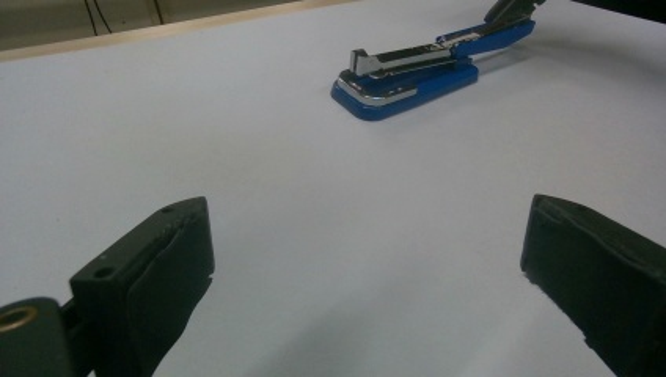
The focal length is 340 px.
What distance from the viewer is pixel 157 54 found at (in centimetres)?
32.6

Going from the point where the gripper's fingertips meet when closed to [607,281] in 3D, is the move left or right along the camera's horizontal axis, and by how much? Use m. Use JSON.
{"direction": "right", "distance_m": 0.044}

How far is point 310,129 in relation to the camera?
24.8cm

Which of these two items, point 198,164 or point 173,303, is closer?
point 173,303

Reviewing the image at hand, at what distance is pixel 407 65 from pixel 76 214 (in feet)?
0.80

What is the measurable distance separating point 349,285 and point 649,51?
0.45 metres

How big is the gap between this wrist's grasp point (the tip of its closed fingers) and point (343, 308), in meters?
0.06

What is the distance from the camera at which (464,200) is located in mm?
203

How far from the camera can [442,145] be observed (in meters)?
0.24

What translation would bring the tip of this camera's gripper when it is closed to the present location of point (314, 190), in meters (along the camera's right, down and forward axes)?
(-0.021, -0.006, 0.090)

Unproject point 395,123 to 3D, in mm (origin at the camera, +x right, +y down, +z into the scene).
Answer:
(46, -49, 257)

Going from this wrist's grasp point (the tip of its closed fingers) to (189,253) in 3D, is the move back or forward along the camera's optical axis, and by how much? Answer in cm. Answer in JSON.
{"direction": "back", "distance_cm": 3.6}

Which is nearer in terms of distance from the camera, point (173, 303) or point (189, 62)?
point (173, 303)

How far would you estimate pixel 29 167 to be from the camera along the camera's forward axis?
0.21 metres

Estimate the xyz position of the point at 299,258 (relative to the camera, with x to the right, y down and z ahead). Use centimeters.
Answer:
(-1.7, 3.5, 17.0)

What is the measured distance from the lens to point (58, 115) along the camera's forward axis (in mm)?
250

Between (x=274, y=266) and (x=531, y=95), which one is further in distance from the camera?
(x=531, y=95)

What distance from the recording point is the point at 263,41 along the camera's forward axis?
0.36 metres

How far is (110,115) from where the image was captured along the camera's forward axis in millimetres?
251

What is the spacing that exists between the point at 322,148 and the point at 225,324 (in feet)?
0.42

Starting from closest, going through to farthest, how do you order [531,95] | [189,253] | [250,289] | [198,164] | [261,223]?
[189,253] < [250,289] < [261,223] < [198,164] < [531,95]

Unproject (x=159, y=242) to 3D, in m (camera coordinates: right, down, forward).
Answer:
(-0.035, 0.011, 0.068)

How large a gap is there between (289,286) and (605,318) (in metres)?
0.12

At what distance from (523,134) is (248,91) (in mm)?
218

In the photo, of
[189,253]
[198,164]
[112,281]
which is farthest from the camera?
[198,164]

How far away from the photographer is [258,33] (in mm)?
371

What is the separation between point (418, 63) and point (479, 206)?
13.5 cm
